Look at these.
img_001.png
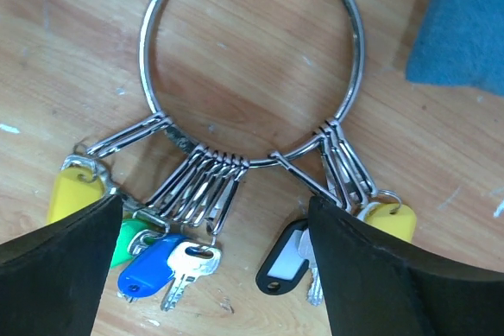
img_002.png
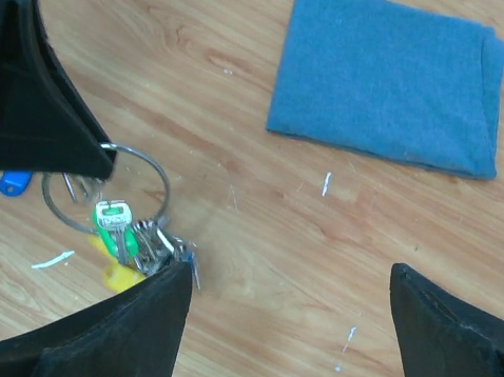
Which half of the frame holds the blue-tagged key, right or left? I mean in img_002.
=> left
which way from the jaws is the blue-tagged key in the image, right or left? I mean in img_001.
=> left
